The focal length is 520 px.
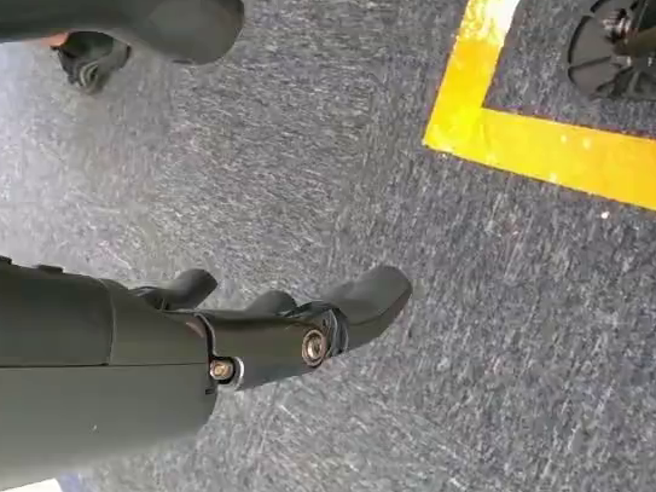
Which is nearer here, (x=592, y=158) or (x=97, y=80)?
(x=592, y=158)

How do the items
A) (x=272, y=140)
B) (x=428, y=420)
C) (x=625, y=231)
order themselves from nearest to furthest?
(x=625, y=231) → (x=428, y=420) → (x=272, y=140)

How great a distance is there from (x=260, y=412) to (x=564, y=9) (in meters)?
0.524

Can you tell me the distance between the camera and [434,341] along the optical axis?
0.500 meters

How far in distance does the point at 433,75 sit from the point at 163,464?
2.224 ft

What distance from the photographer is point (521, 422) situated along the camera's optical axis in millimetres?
451

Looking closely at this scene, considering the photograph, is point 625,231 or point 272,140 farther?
point 272,140

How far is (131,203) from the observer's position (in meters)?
0.858

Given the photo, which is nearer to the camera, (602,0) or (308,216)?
(602,0)

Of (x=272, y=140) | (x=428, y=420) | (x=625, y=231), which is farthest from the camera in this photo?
(x=272, y=140)

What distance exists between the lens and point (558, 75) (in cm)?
43.4

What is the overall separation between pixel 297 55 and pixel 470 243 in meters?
0.305

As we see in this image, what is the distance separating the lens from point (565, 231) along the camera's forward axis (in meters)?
0.430

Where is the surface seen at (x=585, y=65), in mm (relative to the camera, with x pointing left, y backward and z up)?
(-193, -419, 137)

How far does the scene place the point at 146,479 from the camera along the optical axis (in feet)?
2.696

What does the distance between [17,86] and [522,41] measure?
1244 millimetres

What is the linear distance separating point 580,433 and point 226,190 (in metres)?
0.481

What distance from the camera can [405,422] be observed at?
52.0cm

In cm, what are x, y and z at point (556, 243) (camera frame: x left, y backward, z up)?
(-17.7, -43.4, 0.2)

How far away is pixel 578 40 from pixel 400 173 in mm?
180

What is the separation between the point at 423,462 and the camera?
50.8cm

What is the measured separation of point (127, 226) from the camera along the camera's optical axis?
866 millimetres

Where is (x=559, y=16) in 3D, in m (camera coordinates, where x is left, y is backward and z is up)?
(-0.181, -0.434, 0.181)
